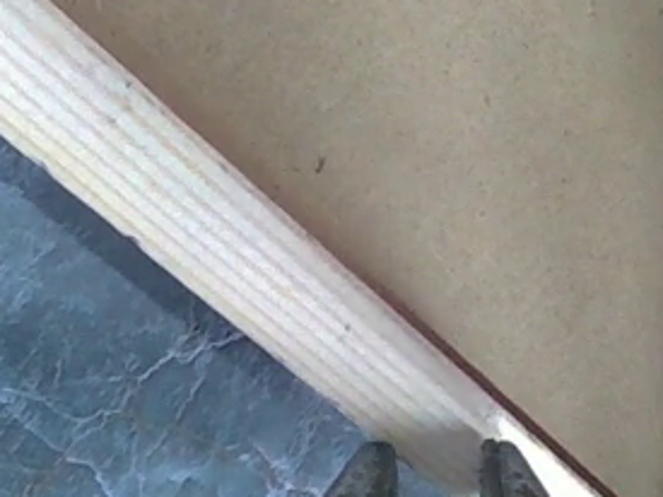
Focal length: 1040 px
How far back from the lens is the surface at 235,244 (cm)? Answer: 13.5 cm
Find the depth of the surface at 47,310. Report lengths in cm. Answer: 14.7 cm
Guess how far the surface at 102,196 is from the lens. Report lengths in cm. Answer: 13.5 cm
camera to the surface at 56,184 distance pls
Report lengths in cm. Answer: 14.4 cm
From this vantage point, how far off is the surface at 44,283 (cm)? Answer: 14.7 cm
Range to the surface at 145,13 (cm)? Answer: 13.6 cm
